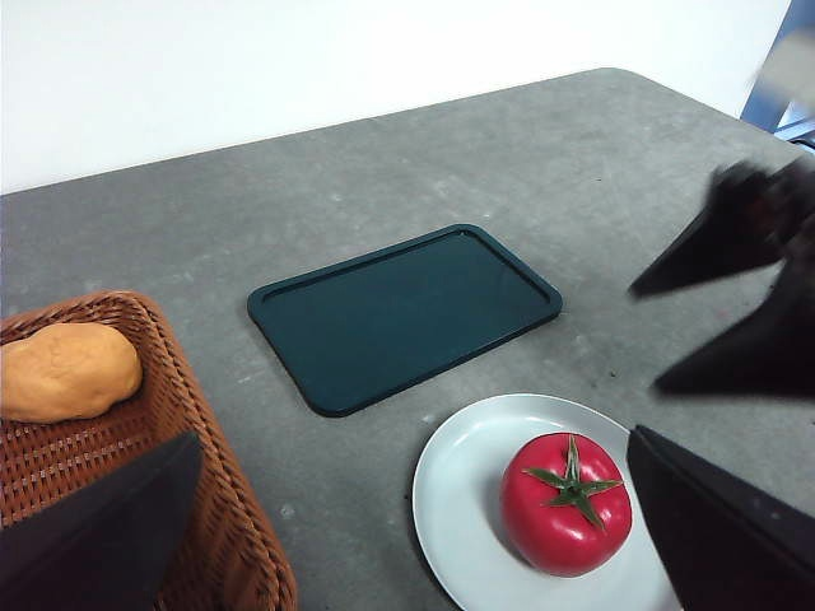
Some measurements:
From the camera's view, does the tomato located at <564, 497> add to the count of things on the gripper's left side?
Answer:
No
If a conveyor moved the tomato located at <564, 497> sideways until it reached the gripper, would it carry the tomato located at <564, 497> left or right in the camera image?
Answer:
Left
